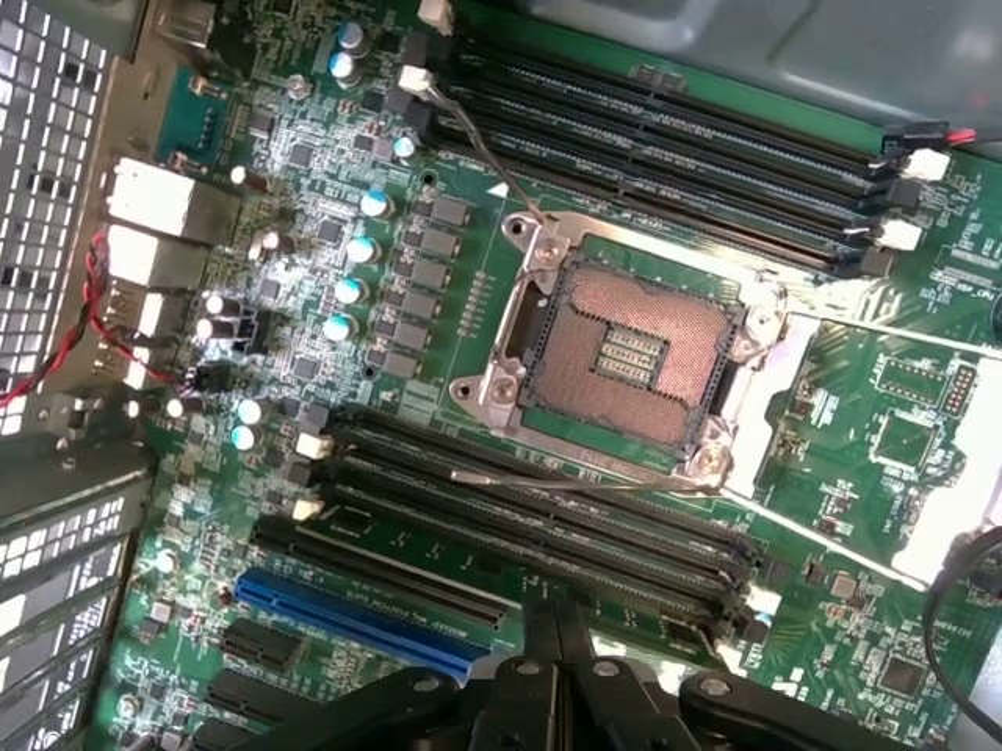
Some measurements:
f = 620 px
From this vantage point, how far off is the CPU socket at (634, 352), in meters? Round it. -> 0.20 m
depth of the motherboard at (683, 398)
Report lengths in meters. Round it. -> 0.20 m
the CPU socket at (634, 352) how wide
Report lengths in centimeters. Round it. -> 9 cm
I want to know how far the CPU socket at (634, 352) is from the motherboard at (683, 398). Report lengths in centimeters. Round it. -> 2 cm
